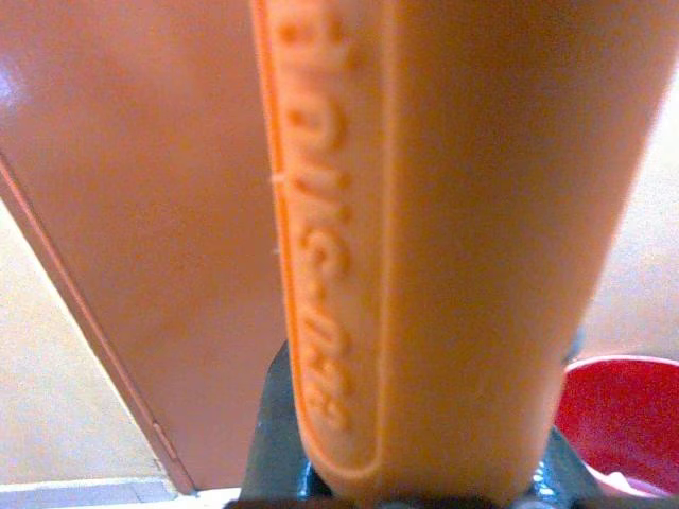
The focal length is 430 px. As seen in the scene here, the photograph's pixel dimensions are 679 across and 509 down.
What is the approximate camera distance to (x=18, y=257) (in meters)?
0.751

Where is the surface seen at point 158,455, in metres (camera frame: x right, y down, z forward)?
(-0.425, 0.468, 0.993)

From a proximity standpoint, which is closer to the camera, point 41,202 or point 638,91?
point 638,91

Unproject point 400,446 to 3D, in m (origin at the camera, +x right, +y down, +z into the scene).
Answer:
(0.009, 0.029, 0.065)

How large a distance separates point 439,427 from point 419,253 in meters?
0.027

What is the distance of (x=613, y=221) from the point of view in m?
0.053

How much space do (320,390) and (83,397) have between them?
105.1 cm

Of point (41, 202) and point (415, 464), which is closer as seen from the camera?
point (415, 464)

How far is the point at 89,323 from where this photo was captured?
2.655ft

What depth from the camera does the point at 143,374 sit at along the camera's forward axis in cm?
87.6

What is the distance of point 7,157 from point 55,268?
0.200 meters

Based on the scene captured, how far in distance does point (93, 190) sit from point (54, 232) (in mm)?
123

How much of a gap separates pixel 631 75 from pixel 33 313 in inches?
39.03

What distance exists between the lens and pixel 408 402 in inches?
2.44

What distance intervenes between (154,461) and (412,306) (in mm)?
1166

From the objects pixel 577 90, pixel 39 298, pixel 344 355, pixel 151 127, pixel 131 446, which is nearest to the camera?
pixel 577 90

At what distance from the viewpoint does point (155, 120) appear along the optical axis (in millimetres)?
600

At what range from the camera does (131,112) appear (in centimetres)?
59.7

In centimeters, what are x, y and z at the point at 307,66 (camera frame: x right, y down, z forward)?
(-0.4, -2.2, 5.0)

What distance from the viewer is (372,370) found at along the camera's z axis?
62 millimetres

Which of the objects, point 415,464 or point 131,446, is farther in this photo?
point 131,446

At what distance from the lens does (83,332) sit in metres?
0.820

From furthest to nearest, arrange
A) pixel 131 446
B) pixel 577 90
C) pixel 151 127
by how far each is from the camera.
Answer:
pixel 131 446
pixel 151 127
pixel 577 90
